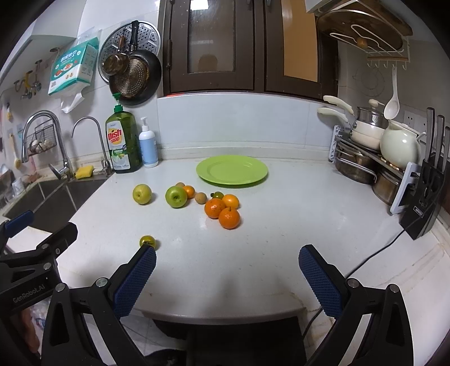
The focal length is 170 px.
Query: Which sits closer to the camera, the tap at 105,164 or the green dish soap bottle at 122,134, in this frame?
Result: The green dish soap bottle.
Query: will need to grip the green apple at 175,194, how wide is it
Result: Roughly 4.9 centimetres.
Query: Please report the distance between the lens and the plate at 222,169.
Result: Roughly 56.3 centimetres.
